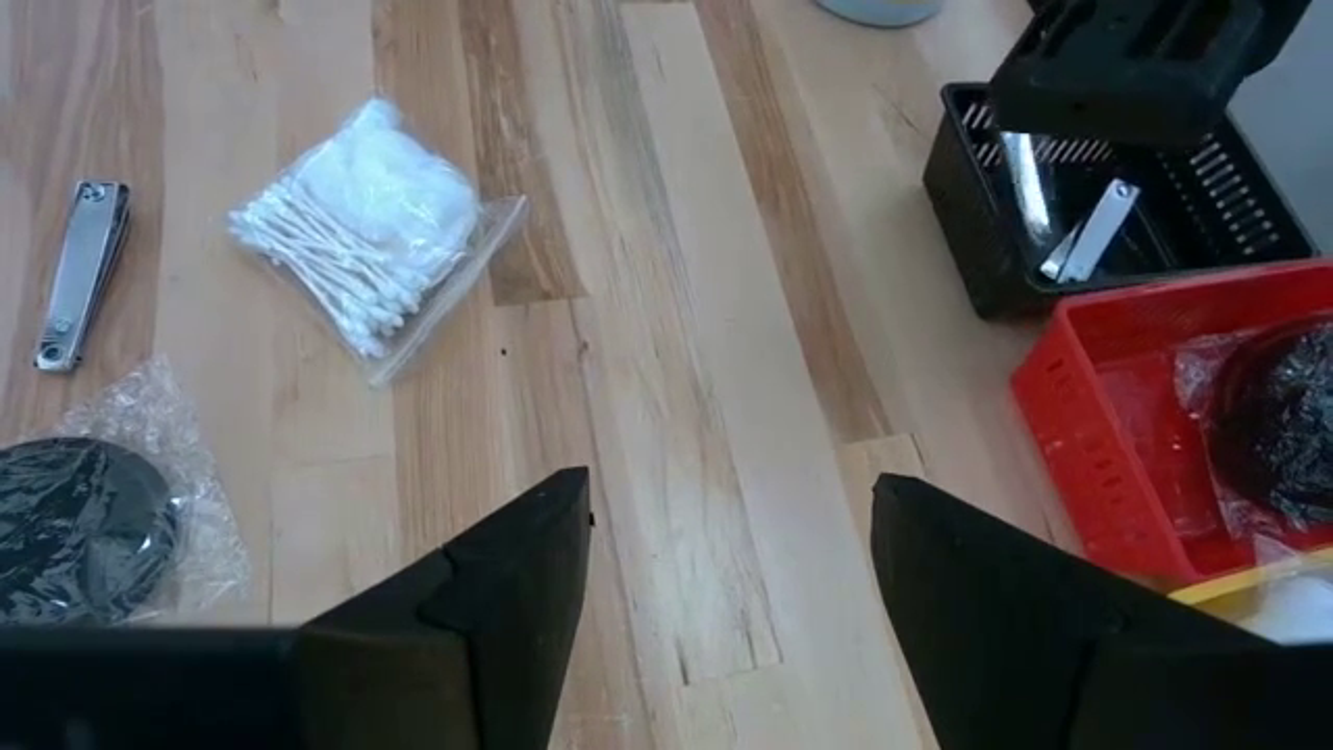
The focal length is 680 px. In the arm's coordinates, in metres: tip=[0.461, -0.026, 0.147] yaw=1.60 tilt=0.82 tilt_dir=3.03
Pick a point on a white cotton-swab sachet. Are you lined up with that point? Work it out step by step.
White cotton-swab sachet: at (371, 226)
Going straight down, the gripper lands at: (633, 613)
Gap right in the picture: about -0.114 m
Gap up in the picture: about 0.145 m
Picture right, in the arm's axes = (cos(yaw), sin(yaw)) = (cos(1.60), sin(1.60)) = (-0.029, 1.000)
Picture up, in the arm's axes = (-sin(yaw), cos(yaw)) = (-1.000, -0.029)
Move = gap right * picture right + gap up * picture up = -0.114 * (-0.029, 1.000) + 0.145 * (-1.000, -0.029) = (-0.142, -0.118) m
Goal = tip + move = (0.461, -0.026) + (-0.142, -0.118) = (0.319, -0.144) m
Distance to move = sqrt((-0.142)^2 + (-0.118)^2) = 0.185 m
Lined up (within 0.02 m)? 0.185 >= 0.02, so no
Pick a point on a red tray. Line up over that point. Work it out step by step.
Red tray: at (1117, 436)
Going straight down, the gripper lands at: (633, 613)
Gap right in the picture: about 0.172 m
Gap up in the picture: about 0.058 m
Picture right, in the arm's axes = (cos(yaw), sin(yaw)) = (cos(1.60), sin(1.60)) = (-0.029, 1.000)
Picture up, in the arm's axes = (-sin(yaw), cos(yaw)) = (-1.000, -0.029)
Move = gap right * picture right + gap up * picture up = 0.172 * (-0.029, 1.000) + 0.058 * (-1.000, -0.029) = (-0.063, 0.170) m
Goal = tip + move = (0.461, -0.026) + (-0.063, 0.170) = (0.398, 0.144) m
Distance to move = sqrt((-0.063)^2 + 0.170^2) = 0.181 m
Lined up already (within 0.02 m)? 0.181 >= 0.02, so no
